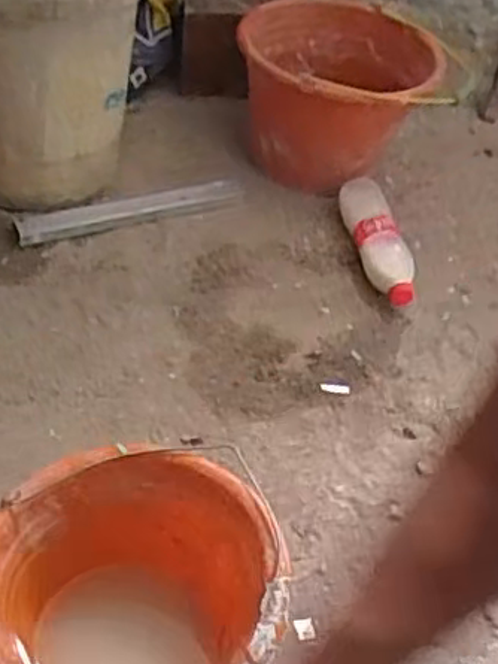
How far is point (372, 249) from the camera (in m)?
1.16
